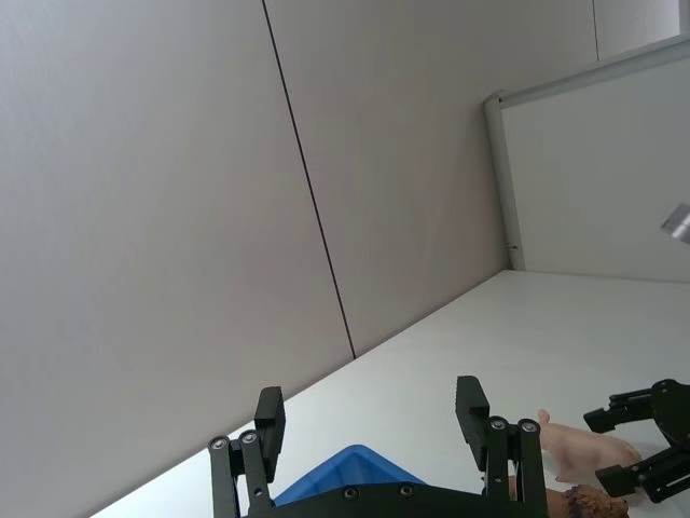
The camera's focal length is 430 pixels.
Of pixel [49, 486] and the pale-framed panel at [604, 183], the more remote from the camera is the pale-framed panel at [604, 183].
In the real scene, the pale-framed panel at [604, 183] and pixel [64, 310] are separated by 30.1 inches, point to point.
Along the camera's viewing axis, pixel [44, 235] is 16.7 inches out.
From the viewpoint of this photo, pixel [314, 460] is 18.6 inches away.
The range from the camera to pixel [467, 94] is 30.2 inches.
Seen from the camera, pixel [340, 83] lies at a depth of 24.2 inches.
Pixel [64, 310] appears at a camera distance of 17.2 inches.
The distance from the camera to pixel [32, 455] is 16.6 inches.
